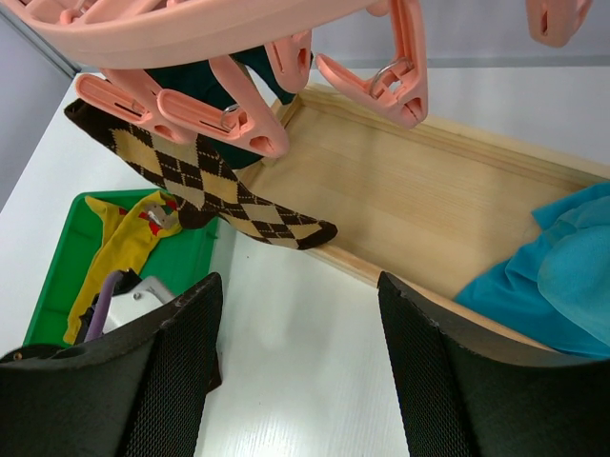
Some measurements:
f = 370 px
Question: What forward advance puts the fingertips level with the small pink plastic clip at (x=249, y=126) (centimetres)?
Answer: 5.3 cm

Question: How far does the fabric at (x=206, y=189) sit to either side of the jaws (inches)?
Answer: left 3.3 in

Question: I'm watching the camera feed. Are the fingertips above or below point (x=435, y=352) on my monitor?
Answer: above

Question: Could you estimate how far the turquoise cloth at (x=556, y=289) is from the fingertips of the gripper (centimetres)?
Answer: 20.5 cm

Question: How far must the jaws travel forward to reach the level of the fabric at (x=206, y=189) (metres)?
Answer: 0.162 m

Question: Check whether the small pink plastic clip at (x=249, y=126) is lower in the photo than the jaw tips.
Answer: no

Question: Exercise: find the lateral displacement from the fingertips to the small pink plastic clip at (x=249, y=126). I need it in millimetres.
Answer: left 20 mm

